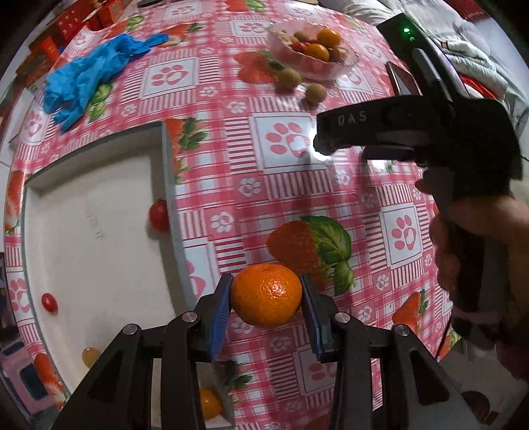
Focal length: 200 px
How wide is the orange at column 265, row 296 from the gripper's point of view (centimetres)?
3.8 centimeters

Depth of the orange at column 265, row 296 from the viewer (centimetres)?
9.6 centimeters

What distance is the small red tomato at column 158, row 215 from the camera at (centimetres)?
14.9 centimeters

